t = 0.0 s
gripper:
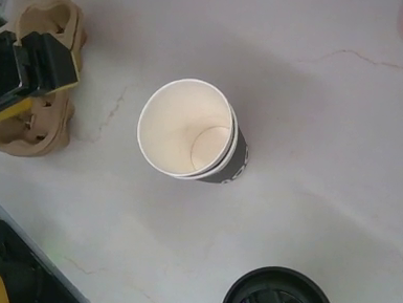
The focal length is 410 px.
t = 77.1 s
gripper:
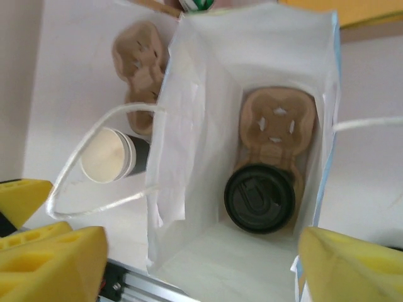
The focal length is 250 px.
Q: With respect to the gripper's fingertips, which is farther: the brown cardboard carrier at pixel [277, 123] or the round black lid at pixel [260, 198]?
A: The brown cardboard carrier
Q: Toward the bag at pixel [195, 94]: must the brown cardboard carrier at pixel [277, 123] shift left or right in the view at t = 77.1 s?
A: Left
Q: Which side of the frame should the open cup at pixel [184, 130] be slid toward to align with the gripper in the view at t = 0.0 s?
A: Right
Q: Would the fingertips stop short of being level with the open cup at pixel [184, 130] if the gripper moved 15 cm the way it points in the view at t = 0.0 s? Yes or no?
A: Yes
